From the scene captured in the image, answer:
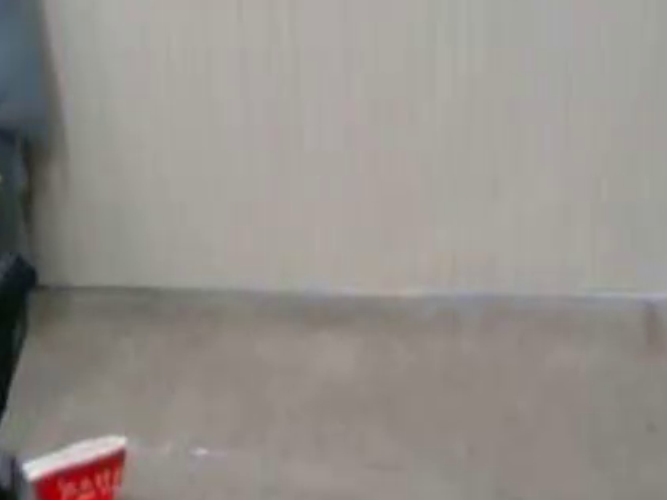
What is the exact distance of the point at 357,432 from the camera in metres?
1.07

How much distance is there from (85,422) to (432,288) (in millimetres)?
617

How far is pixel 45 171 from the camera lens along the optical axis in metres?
1.49

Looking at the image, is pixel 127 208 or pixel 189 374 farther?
pixel 127 208

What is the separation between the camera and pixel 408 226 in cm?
137.3

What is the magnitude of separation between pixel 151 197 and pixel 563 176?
2.409ft

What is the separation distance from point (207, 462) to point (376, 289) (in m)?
0.48

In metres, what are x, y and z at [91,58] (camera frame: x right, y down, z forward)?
(-0.437, -0.258, 1.413)

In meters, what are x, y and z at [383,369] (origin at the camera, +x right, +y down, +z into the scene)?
(0.075, 0.140, 1.201)

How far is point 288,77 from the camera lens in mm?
1352

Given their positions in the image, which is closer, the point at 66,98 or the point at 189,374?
the point at 189,374

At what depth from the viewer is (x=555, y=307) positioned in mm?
1321

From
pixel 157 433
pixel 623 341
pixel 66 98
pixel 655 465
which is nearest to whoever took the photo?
pixel 655 465

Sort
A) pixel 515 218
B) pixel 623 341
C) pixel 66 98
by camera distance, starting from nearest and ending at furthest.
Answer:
pixel 623 341 → pixel 515 218 → pixel 66 98

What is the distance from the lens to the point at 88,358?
129.2 cm

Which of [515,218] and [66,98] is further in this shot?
[66,98]

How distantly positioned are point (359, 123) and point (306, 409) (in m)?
0.41

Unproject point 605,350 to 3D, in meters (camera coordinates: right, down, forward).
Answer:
(0.414, 0.117, 1.200)

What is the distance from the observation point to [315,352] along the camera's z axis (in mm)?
1255

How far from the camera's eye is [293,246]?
4.671 feet

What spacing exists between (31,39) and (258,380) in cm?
62.2

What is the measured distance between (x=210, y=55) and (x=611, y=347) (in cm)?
75.6

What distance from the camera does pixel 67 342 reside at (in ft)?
4.44
